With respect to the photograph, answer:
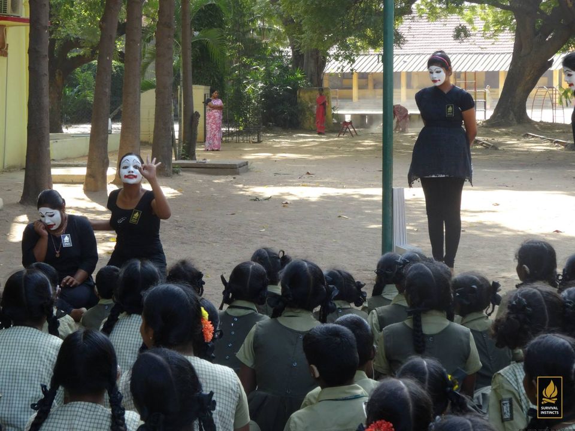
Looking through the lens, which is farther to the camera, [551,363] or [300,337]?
[300,337]

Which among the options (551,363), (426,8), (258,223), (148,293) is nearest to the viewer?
(551,363)

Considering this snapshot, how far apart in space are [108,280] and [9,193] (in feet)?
27.9

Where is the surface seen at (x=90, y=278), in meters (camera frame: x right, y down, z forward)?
(-1.44, 0.46, 5.61)

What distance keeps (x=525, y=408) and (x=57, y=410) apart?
5.50 ft

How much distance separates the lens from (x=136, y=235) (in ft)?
17.9

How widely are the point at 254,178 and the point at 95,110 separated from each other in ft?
12.5

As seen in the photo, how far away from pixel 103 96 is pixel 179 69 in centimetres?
1447

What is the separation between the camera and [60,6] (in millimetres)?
21531

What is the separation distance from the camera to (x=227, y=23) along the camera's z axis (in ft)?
101

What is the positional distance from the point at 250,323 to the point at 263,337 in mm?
461

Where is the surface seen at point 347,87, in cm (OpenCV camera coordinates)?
(378, -803, 4834)

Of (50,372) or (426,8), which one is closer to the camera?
(50,372)

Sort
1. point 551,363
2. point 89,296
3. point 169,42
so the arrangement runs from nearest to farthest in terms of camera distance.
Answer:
point 551,363
point 89,296
point 169,42

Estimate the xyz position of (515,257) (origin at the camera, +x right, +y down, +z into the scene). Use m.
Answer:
(1.39, 0.26, 4.68)

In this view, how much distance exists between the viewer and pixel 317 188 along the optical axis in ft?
45.0

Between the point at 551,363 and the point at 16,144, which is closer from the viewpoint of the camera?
the point at 551,363

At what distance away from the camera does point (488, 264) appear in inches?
295

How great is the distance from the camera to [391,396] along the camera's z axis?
7.38 feet

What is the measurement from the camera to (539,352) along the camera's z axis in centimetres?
252

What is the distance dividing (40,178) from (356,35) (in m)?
12.9

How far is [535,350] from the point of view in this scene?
254cm

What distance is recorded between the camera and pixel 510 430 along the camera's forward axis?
9.37 feet
